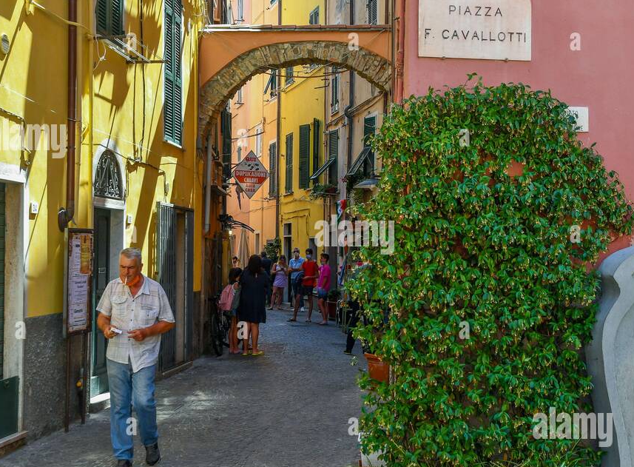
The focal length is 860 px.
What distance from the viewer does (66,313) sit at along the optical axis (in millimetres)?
8716

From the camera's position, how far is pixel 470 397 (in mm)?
4993

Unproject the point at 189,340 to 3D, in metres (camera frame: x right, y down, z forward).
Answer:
(-2.04, 1.72, 13.88)

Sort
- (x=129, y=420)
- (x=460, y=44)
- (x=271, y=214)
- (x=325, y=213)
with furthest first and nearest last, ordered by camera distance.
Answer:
(x=271, y=214), (x=325, y=213), (x=129, y=420), (x=460, y=44)

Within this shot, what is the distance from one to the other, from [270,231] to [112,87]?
883 inches

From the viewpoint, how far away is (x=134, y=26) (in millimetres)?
11270

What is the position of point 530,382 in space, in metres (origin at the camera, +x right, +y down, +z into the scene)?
(1.26, 0.88, 5.02)

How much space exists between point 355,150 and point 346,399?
12.1 metres

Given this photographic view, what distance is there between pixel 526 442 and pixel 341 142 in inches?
741

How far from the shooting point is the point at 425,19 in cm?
566

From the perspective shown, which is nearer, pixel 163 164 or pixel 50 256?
pixel 50 256

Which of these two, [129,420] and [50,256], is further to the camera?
[50,256]

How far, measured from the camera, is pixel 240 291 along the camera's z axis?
585 inches

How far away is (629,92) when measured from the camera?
19.0 ft

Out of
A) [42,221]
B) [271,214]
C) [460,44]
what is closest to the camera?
[460,44]

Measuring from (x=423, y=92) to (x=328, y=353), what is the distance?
31.9 feet

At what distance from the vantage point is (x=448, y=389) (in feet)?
16.6

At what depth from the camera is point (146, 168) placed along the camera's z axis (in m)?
11.9

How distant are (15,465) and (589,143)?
5.20 metres

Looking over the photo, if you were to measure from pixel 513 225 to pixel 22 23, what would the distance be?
5139 mm

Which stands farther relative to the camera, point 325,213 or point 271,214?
point 271,214

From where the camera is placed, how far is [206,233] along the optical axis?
1557cm

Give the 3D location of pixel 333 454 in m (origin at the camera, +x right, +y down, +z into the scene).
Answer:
(0.14, 1.95, 7.56)
